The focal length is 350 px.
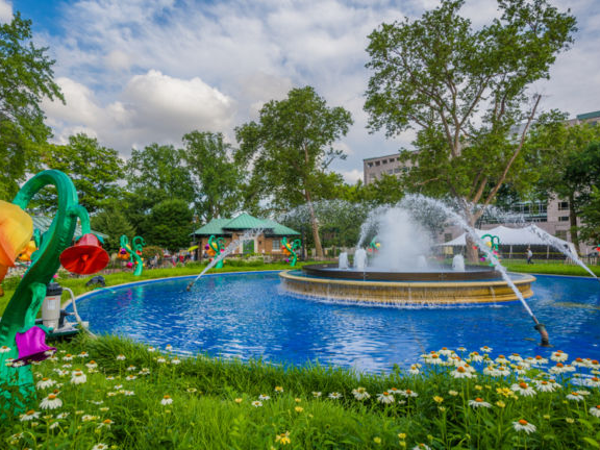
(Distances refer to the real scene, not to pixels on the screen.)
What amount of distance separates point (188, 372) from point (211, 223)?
3792cm

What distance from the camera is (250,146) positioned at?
36.8 m

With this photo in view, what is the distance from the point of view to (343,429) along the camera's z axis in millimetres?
3014

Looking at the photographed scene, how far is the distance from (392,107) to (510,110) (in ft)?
28.3

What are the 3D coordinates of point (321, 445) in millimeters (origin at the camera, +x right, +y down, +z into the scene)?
(160, 1726, 2731)

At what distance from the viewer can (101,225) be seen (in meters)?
38.6

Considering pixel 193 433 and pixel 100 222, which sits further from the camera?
pixel 100 222

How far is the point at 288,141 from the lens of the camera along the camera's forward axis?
36.4 m

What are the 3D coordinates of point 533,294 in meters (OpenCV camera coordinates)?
(9.69, 2.89, 15.06)

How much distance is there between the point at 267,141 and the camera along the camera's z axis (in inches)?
1443

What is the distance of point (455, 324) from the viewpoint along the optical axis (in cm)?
950

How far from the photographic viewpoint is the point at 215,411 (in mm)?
3131

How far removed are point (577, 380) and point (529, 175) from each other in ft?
96.6

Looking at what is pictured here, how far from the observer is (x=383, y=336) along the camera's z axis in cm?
826

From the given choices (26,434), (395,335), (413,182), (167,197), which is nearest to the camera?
(26,434)

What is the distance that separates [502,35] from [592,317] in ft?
69.6

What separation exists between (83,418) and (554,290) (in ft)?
63.6

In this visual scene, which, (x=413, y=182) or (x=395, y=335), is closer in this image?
(x=395, y=335)

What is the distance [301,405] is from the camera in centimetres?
351

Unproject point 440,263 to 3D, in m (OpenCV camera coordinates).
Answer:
(10.85, 2.97, 27.77)

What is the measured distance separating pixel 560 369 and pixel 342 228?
4531 centimetres

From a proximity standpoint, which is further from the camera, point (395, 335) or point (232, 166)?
point (232, 166)

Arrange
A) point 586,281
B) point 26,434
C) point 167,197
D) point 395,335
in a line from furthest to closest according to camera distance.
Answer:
point 167,197 → point 586,281 → point 395,335 → point 26,434
